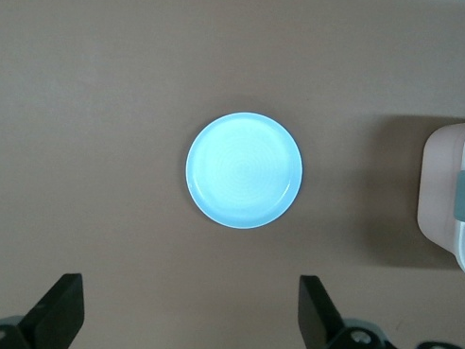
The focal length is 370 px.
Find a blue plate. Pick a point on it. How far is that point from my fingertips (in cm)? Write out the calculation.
Where the fingertips would meet: at (190, 295), depth ≈ 16.4 cm
Blue plate: at (243, 165), depth ≈ 59.9 cm
Ahead = object depth - fingertip depth = 59.9 - 16.4 = 43.5 cm
Right of the fingertips ≈ 5.9 cm
Down from the fingertips ≈ -5.0 cm
Total distance = √(ahead² + right² + down²) = √(43.5² + 5.9² + (-5.0)²) = 44.2 cm
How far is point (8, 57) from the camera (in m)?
0.578
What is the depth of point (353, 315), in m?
0.627
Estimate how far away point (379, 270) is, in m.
0.623
